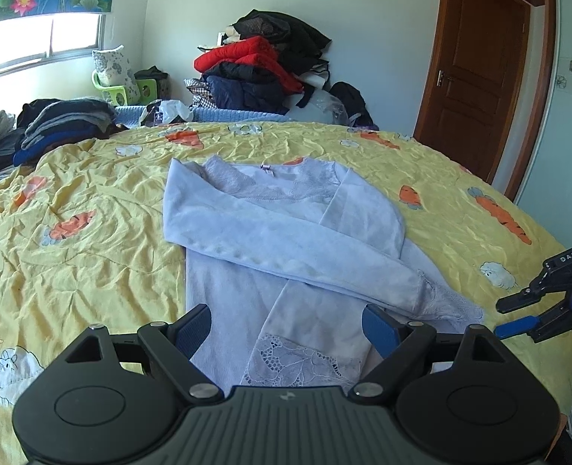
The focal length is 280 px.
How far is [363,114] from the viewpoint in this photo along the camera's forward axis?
190.8 cm

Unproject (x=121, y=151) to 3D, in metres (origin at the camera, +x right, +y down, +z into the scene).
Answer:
(-0.360, -0.182, 0.524)

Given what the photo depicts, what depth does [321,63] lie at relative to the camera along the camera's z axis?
178.7 cm

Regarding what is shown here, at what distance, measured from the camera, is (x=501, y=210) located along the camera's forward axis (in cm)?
54.3

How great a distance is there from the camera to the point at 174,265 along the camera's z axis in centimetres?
27.6

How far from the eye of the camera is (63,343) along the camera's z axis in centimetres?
17.1

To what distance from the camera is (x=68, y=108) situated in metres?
0.514

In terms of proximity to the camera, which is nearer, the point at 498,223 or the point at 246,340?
the point at 246,340

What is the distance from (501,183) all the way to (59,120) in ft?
9.617

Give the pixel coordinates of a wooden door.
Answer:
(477,78)

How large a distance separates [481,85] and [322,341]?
2.549 m

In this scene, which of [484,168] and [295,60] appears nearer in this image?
[295,60]

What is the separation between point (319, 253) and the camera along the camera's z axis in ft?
1.048

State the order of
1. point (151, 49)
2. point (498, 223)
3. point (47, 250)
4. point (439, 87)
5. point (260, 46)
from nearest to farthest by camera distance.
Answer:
point (47, 250), point (498, 223), point (260, 46), point (439, 87), point (151, 49)

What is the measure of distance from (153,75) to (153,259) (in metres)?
2.528

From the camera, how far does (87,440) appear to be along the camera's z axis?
3.4 centimetres

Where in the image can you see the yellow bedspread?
(84, 232)

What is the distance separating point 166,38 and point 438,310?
114.80 inches

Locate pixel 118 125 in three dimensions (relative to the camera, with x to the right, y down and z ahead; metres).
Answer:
(-0.519, -0.337, 0.716)
